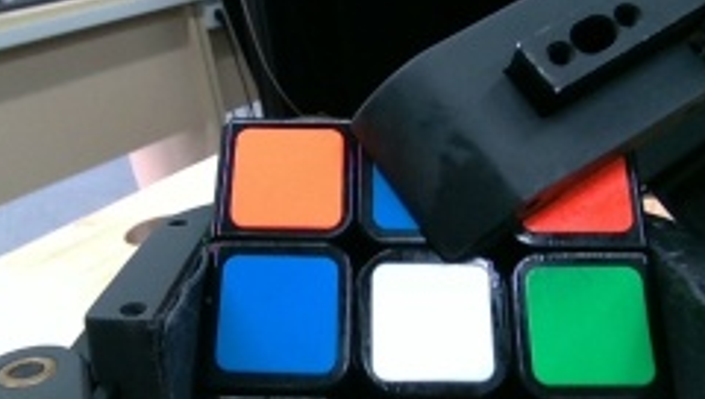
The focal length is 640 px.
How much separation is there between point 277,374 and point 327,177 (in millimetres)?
27

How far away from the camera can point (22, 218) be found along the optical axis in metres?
1.647

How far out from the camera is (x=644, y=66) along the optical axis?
0.256 feet

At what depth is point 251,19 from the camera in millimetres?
1481

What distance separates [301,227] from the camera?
0.087 metres

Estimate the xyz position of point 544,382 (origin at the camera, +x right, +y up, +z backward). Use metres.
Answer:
(0.024, -0.023, -0.079)

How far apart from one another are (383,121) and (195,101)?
192.7cm

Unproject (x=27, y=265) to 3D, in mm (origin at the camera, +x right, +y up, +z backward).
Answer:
(-230, -47, -446)

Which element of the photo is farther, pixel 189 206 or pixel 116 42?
pixel 116 42

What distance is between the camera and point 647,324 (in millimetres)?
81

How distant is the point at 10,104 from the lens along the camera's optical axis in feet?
4.933

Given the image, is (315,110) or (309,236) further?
(315,110)

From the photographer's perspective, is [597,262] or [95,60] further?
[95,60]

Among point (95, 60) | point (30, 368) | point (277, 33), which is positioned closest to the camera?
point (30, 368)

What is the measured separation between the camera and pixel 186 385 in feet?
0.256

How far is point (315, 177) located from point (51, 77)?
1682 mm

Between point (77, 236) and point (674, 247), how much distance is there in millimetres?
470

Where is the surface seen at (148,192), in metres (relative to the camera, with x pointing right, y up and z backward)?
(-0.175, 0.006, -0.547)

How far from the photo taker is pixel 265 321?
83mm

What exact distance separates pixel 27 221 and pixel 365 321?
1799 millimetres

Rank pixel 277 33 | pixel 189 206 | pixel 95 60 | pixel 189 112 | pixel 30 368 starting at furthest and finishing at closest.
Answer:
pixel 189 112 > pixel 95 60 > pixel 277 33 > pixel 189 206 > pixel 30 368

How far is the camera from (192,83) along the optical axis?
1.912 meters

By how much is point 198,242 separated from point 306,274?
0.054 feet
